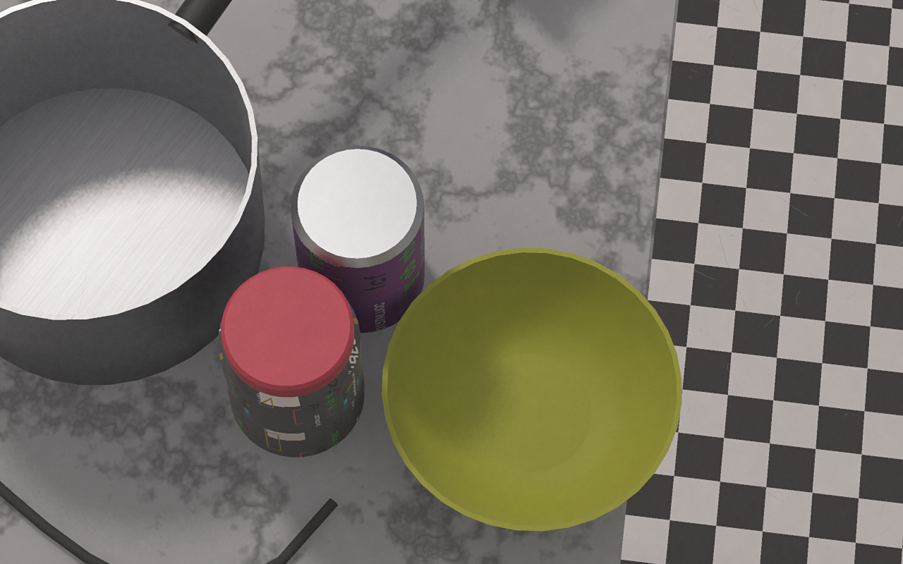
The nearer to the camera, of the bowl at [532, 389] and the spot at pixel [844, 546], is the bowl at [532, 389].
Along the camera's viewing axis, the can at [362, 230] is 1.39 m out.
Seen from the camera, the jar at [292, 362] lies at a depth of 1.36 m.
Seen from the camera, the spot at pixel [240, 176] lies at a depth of 1.52 m.
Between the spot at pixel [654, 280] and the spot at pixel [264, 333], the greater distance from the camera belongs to the spot at pixel [654, 280].
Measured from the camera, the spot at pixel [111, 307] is 1.49 m away.
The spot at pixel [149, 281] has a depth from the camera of 1.50 m.
